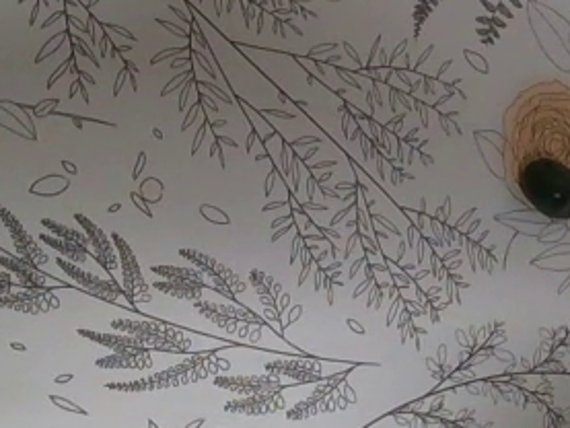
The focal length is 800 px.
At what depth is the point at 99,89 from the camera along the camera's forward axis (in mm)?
194

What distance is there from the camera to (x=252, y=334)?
20.0 cm

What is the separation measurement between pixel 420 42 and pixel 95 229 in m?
0.104

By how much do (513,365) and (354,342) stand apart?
0.164ft

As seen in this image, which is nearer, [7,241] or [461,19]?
[7,241]

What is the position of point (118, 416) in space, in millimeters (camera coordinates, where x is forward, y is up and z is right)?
(187, -48, -39)

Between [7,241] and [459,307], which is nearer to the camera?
[7,241]

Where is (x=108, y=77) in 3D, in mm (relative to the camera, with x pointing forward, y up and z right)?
(195, 33, -43)

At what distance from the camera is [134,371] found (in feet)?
0.623

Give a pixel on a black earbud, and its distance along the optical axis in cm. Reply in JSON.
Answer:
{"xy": [564, 186], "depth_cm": 22.7}

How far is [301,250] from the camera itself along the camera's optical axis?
0.207 metres

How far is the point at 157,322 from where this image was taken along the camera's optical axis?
193 mm

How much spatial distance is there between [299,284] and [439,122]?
0.062 m

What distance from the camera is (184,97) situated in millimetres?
201

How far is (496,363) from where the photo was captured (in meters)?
0.223

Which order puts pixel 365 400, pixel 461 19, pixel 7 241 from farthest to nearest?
pixel 461 19 > pixel 365 400 > pixel 7 241

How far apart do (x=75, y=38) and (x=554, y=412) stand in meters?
0.166

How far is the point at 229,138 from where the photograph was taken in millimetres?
204
